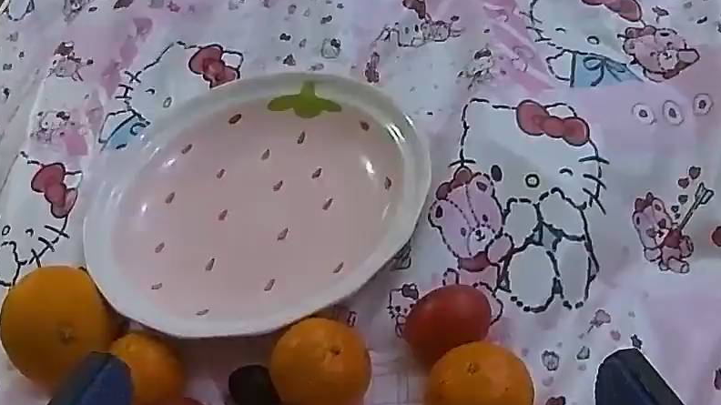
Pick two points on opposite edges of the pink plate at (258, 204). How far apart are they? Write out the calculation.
Physical span ≈ 19.3 cm
Edge pixels: (95, 283), (414, 128)
Span in pixels = √((414 - 95)² + (283 - 128)²) = 355 px
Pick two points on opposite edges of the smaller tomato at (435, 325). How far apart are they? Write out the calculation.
Physical span ≈ 3.8 cm
Edge pixels: (407, 341), (487, 299)
Span in pixels = √((487 - 407)² + (341 - 299)²) = 90 px
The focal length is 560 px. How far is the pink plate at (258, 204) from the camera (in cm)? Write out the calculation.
Depth = focal length · physical span / span in pixels = 560 · 19.3 / 355 = 30.4 cm
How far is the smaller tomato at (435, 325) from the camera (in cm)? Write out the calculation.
Depth = focal length · physical span / span in pixels = 560 · 3.8 / 90 = 23.6 cm
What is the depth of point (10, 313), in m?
0.237
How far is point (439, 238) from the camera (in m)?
0.272
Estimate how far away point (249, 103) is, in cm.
36.7
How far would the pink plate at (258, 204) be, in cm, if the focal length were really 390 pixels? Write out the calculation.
Depth = focal length · physical span / span in pixels = 390 · 19.3 / 355 = 21.2 cm
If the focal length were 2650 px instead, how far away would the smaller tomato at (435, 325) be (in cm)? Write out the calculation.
Depth = focal length · physical span / span in pixels = 2650 · 3.8 / 90 = 111.9 cm
